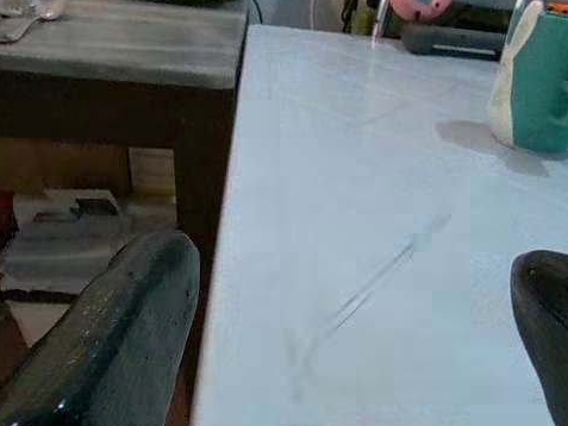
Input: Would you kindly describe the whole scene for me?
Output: A white tabletop with faint grey streaks fills much of the view, and a teal and white container stands near its right edge. A grey-topped piece of furniture is on the left, with some items stored beneath it. A pink object and a black object are partly visible along the top.
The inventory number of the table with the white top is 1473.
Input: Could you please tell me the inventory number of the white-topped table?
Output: The inventory number of the white-topped table is 1473.
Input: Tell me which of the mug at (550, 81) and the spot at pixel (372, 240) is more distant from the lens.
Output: The mug at (550, 81)
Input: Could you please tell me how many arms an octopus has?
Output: An octopus has eight arms.
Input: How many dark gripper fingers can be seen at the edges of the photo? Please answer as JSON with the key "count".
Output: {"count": 2}
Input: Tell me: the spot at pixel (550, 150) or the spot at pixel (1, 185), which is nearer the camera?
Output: The spot at pixel (550, 150)
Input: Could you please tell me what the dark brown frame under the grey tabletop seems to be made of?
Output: Probably wood
